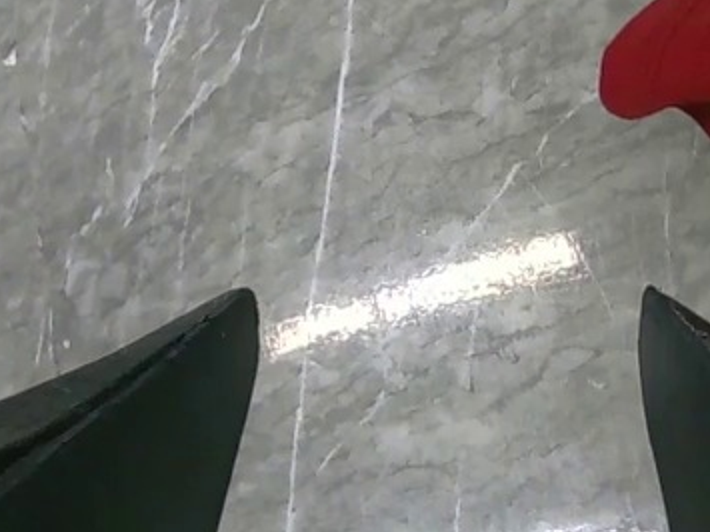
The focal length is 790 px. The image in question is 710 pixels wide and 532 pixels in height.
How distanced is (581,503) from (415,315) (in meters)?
0.094

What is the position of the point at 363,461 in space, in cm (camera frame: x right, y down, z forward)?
(0.4, 7.8, 32.5)

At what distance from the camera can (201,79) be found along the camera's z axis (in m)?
0.377

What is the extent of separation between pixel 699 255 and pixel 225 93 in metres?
0.223

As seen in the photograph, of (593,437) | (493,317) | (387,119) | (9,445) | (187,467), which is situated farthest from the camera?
(387,119)

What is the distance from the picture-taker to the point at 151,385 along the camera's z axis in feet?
0.352

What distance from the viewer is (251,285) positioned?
0.357m

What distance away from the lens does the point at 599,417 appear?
27.6cm

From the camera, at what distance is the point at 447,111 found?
0.311 metres

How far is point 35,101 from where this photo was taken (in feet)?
1.421

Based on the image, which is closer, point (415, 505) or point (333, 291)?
point (415, 505)

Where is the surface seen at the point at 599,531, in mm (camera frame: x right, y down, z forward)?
(87, 94, 275)

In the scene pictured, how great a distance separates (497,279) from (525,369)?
0.116 ft

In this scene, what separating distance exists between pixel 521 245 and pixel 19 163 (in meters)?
0.281

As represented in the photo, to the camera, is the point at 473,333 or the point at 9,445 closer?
the point at 9,445

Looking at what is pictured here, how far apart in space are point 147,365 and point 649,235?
8.14 inches

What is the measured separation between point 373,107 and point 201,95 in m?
0.093

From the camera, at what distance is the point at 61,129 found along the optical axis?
42.2 centimetres

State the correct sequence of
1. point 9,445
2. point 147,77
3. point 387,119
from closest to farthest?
point 9,445
point 387,119
point 147,77

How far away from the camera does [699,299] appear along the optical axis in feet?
0.851

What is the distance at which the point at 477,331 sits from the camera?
0.301 m

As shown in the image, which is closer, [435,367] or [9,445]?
[9,445]

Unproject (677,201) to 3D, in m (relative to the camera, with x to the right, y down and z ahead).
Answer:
(0.113, -0.023, 0.264)
